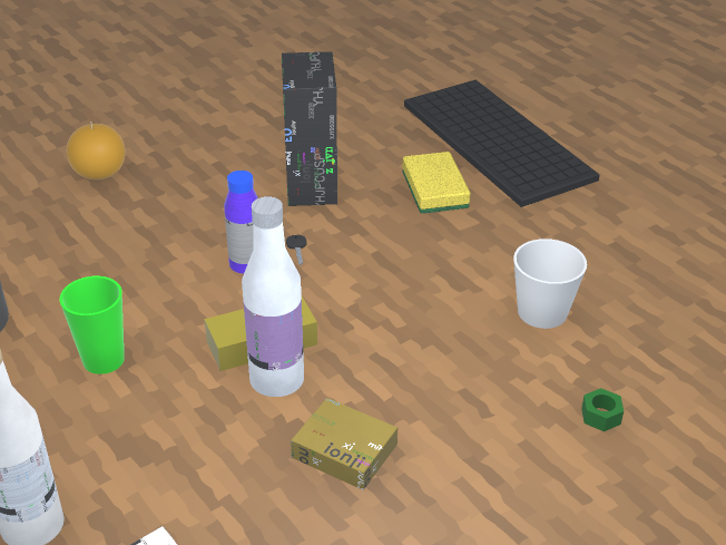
depth check: the bottle @ (272, 305) beyond the cup @ (549, 266)?
(A) Yes
(B) No
Answer: (B) No
Please tell me the depth of the spot at pixel (560, 328) as seen from the camera.
(A) 31 cm
(B) 126 cm
(C) 62 cm
(D) 15 cm
Answer: (B) 126 cm
depth check: the spot at pixel (29, 483) beyond the spot at pixel (385, 379)?
(A) Yes
(B) No
Answer: (B) No
